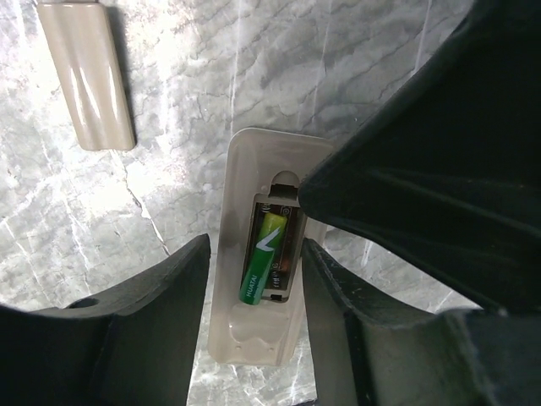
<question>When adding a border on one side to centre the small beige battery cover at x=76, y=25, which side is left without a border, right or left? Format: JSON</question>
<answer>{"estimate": "right"}</answer>
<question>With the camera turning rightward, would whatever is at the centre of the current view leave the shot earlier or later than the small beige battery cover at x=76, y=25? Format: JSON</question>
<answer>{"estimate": "later"}</answer>
